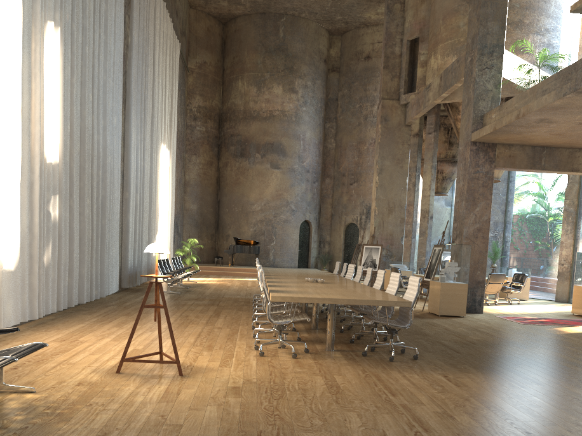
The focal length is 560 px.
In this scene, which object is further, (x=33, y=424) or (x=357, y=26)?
(x=357, y=26)

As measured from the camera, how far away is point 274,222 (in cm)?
2582

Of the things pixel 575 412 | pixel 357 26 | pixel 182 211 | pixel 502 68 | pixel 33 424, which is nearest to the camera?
pixel 33 424

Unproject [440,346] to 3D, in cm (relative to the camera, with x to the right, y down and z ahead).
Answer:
(214, 183, 779)

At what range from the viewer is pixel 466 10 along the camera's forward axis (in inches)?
646

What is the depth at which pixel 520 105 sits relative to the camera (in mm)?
11019

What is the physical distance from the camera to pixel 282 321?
6488mm

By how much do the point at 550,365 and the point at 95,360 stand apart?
17.7 feet

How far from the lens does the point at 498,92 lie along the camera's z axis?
505 inches

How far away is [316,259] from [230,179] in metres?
5.61

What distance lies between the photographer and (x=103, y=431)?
363 centimetres

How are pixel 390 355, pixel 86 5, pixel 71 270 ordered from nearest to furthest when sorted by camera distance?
pixel 390 355 < pixel 71 270 < pixel 86 5

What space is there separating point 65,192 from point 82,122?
5.12ft

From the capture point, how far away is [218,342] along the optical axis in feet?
23.9

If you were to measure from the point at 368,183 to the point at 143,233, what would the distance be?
1344 centimetres

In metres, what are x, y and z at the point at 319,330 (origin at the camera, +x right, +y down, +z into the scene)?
(0.45, 1.79, 8.73)

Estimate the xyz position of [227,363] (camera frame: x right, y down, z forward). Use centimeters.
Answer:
(-70, 159, 599)

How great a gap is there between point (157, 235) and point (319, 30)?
1409 cm

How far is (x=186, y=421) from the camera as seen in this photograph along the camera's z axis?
12.9 ft

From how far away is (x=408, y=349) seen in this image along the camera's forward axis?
740 centimetres

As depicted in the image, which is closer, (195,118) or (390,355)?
(390,355)

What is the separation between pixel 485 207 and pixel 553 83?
11.5 feet

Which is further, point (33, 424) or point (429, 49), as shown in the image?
point (429, 49)
